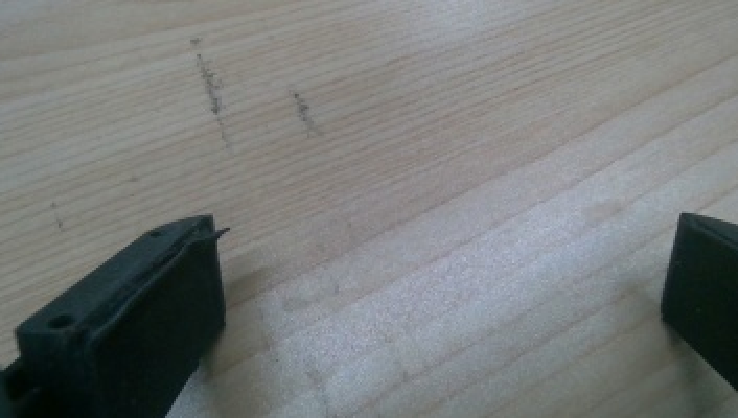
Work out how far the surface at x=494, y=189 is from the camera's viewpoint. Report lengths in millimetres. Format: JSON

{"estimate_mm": 110}

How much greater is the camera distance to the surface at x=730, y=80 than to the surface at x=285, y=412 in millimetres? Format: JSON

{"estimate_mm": 31}

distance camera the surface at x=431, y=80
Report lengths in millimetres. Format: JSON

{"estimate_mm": 125}

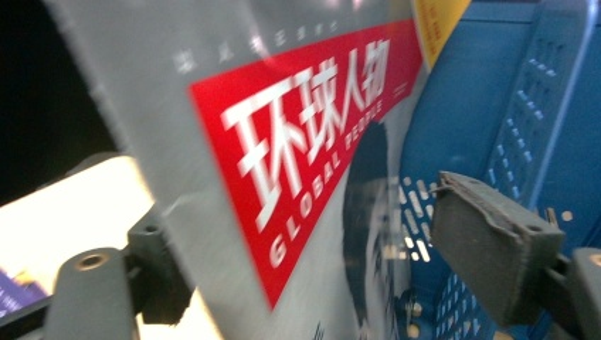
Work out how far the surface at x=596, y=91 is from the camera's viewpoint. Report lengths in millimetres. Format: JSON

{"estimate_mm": 189}

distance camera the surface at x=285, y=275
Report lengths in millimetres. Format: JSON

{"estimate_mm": 76}

